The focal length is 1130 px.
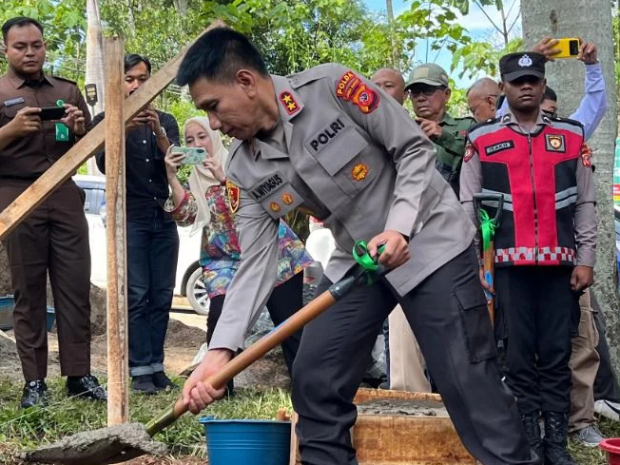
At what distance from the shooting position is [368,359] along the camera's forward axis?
12.7 feet

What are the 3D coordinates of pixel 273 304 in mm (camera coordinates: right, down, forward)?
(-217, 428, 6654)

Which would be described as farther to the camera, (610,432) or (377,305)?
(610,432)

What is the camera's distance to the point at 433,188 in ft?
12.1

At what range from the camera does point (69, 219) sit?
19.5 feet

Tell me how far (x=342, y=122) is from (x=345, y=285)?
54 centimetres

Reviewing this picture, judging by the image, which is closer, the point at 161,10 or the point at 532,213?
the point at 532,213

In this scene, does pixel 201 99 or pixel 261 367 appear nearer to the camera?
pixel 201 99

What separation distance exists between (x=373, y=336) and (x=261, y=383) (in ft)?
13.2

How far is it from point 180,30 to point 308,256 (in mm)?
14758

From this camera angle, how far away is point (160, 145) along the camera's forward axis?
691 cm

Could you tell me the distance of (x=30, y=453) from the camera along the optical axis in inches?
147

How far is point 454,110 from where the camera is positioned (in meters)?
23.9

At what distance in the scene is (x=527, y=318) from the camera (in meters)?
4.98

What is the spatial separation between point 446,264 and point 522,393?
5.18 feet

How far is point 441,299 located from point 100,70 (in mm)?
1644

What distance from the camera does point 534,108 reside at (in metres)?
5.08

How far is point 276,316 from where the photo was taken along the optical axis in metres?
6.70

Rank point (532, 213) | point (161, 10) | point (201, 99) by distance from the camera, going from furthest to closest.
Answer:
point (161, 10) → point (532, 213) → point (201, 99)

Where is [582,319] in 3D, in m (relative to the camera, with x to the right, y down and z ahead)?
(1.34, 0.43, 5.52)

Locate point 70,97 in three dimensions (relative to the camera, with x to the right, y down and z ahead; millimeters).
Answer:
(-1286, -726, 6048)

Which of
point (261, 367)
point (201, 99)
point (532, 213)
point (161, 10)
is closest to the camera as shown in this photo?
point (201, 99)

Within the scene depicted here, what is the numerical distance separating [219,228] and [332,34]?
18279mm
